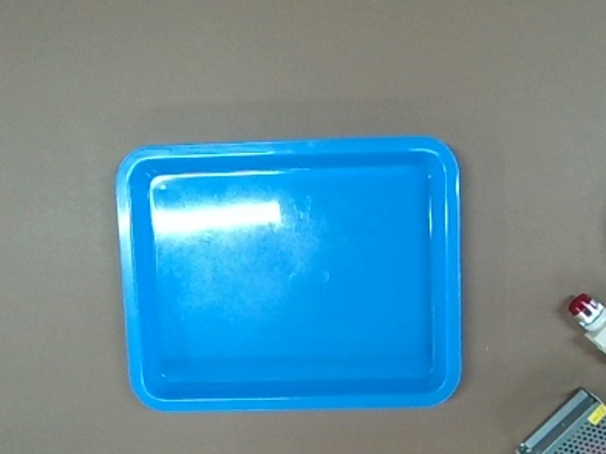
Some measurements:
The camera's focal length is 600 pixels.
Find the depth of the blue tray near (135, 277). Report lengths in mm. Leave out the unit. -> 599
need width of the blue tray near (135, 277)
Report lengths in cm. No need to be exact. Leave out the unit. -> 34
